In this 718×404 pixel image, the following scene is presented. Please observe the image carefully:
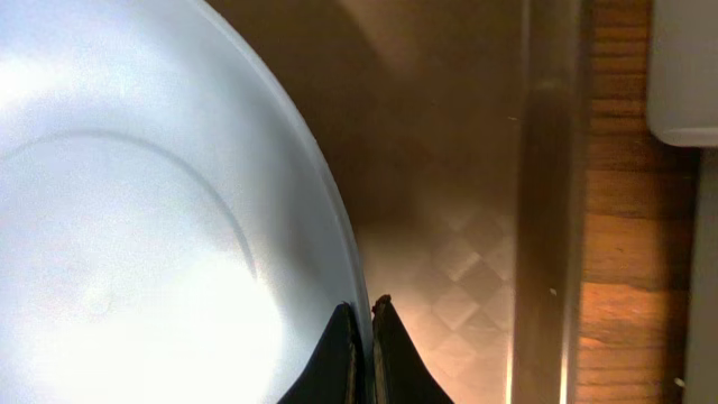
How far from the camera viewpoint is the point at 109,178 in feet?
0.41

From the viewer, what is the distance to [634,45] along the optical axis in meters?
0.12

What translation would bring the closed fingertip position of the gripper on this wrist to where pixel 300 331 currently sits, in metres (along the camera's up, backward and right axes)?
(-0.009, -0.025, -0.018)

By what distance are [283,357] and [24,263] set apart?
3.83 inches

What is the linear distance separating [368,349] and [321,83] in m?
0.09

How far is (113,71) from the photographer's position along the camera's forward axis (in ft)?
0.38

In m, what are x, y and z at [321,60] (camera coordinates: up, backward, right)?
(0.048, -0.126, -0.012)

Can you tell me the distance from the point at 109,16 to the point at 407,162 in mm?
105

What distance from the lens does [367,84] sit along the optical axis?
0.13m

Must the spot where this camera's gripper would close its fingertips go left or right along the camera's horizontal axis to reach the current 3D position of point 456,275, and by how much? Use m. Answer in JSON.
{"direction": "right", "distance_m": 0.036}

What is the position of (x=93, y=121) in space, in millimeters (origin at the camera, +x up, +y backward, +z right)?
(27, -122, -89)

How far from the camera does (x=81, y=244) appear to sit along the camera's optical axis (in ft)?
0.41

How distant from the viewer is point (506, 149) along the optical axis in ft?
0.41

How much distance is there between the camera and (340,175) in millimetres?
128

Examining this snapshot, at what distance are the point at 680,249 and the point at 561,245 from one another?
0.04 meters

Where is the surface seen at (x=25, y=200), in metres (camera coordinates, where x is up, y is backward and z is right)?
(0.000, -0.125, -0.115)

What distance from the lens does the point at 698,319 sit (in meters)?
0.12

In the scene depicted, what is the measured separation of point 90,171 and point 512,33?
0.499 ft

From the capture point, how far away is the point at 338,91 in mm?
126

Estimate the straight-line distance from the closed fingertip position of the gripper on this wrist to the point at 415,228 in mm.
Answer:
47

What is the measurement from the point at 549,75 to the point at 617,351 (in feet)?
0.33

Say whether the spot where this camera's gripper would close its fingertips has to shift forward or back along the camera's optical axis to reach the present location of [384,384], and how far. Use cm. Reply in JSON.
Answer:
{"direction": "back", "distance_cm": 3.5}
